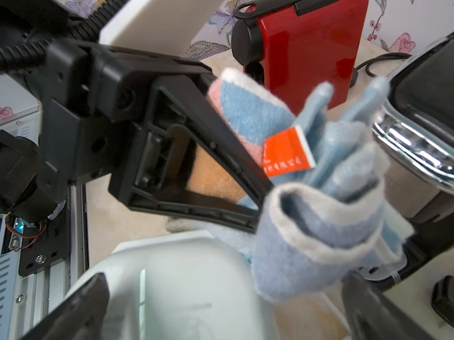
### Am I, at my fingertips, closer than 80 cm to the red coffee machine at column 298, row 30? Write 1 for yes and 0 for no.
1

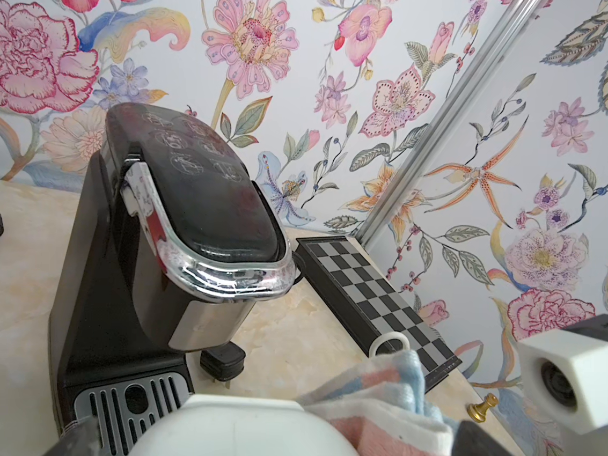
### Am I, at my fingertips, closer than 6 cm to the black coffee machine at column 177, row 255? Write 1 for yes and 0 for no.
0

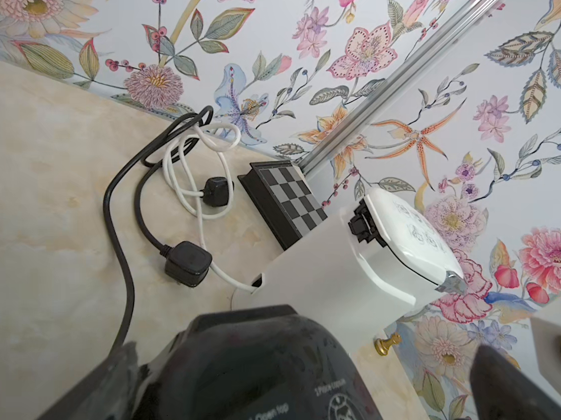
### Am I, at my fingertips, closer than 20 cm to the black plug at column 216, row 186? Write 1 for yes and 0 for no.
0

